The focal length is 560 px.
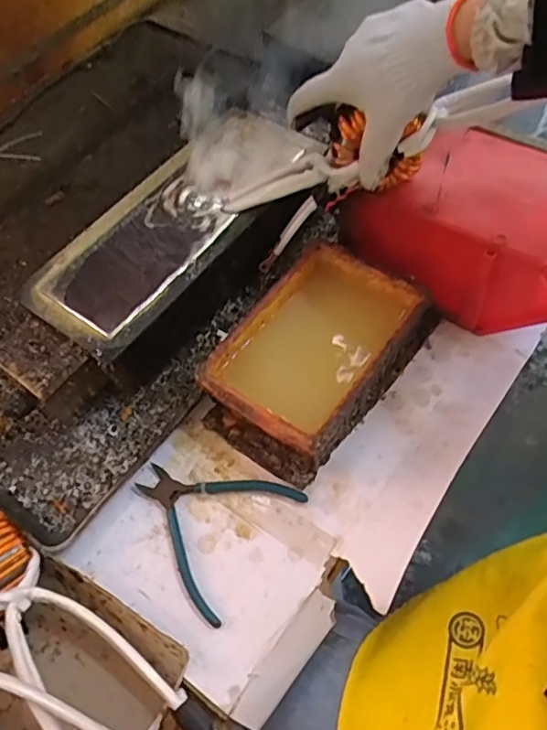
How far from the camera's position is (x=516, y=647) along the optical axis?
0.426 meters

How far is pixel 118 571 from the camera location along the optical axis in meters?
0.479

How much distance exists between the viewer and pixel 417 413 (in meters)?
0.532

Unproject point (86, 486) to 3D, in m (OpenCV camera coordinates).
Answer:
(-0.174, 0.113, 0.519)

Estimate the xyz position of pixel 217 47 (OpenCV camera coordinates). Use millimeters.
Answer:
(-94, -532, 935)

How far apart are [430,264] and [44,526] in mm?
433

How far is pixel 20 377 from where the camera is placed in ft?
1.668

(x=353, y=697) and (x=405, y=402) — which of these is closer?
(x=353, y=697)

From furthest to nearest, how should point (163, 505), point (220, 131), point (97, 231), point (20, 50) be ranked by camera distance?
point (20, 50), point (220, 131), point (97, 231), point (163, 505)

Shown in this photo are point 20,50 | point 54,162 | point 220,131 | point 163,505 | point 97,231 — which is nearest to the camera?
point 163,505

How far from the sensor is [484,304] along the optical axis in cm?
52.7

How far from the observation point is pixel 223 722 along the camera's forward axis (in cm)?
42.5

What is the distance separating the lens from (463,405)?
1.710 feet

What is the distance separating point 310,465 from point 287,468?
0.021 m

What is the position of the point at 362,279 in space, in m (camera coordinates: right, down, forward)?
(0.089, -0.085, 0.558)

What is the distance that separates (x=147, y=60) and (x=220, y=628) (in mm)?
860

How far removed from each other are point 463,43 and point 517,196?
17.1 cm

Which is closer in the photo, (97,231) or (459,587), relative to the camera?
(459,587)

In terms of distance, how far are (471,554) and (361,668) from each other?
0.861 meters

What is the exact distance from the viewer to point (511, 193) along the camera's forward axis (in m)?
0.503

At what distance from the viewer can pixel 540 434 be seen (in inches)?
54.96

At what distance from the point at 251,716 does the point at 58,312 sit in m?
0.377
